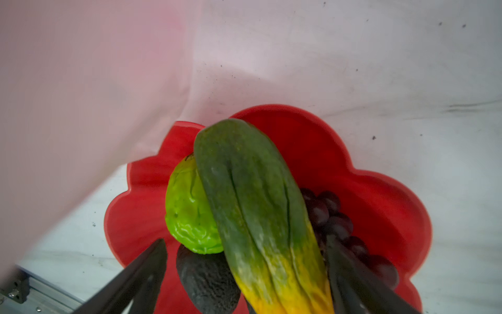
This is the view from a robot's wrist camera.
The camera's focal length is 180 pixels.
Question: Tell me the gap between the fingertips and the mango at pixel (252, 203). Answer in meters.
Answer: ~0.034 m.

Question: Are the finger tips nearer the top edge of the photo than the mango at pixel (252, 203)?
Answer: No.

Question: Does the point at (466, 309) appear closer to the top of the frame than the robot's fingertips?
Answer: No.

